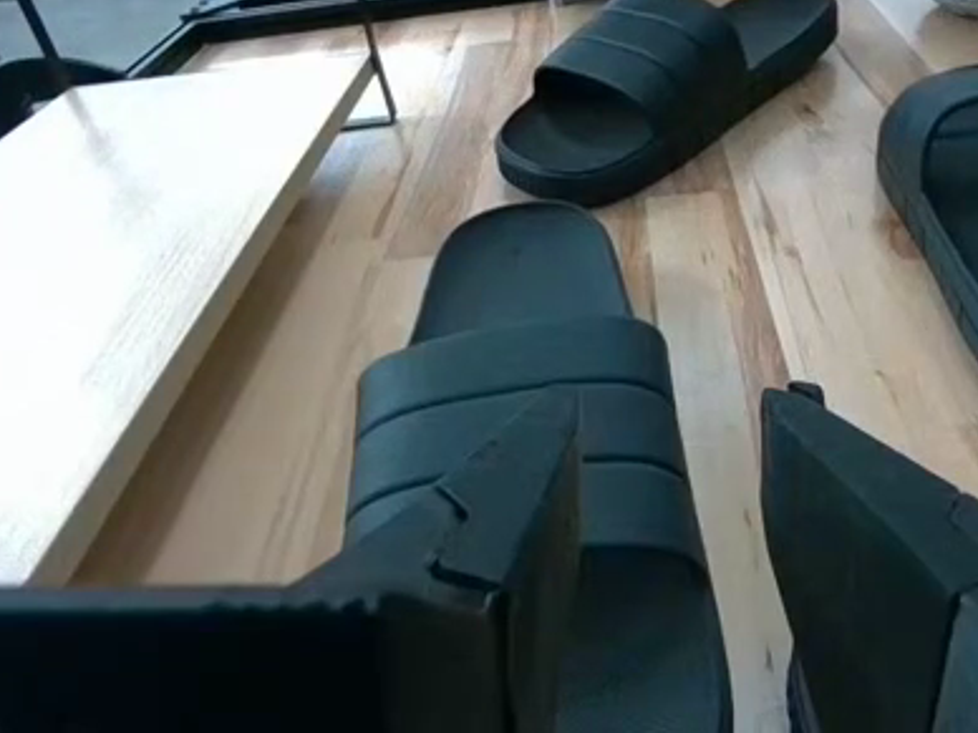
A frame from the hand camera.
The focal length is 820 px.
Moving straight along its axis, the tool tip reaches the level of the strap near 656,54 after 13.1 inches.
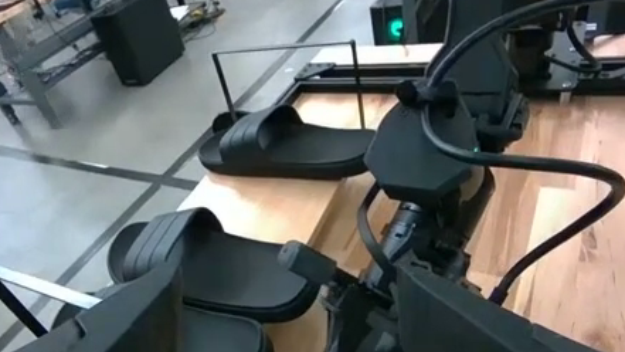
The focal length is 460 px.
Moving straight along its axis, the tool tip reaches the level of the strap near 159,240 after 13.1 inches.
